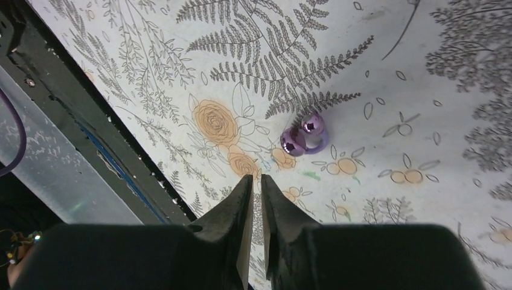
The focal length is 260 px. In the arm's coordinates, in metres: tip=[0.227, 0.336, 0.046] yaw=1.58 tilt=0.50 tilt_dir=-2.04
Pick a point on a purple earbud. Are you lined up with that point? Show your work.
Purple earbud: at (296, 148)
Spot straight below the gripper: (283, 142)
Error right in the picture: about 0.014 m
Error up in the picture: about 0.010 m, after correcting for the viewing angle (in raw pixels, the point is below the landing spot)
Picture right, in the arm's axes = (cos(yaw), sin(yaw)) = (cos(1.58), sin(1.58)) = (-0.009, 1.000)
Picture up, in the arm's axes = (-sin(yaw), cos(yaw)) = (-1.000, -0.009)
Move = error right * picture right + error up * picture up = 0.014 * (-0.009, 1.000) + 0.010 * (-1.000, -0.009) = (-0.010, 0.014) m
New position = tip + move = (0.227, 0.336) + (-0.010, 0.014) = (0.217, 0.350) m
Length of the move = sqrt((-0.010)^2 + 0.014^2) = 0.017 m
Lined up (within 0.02 m)? 0.017 < 0.02, so yes
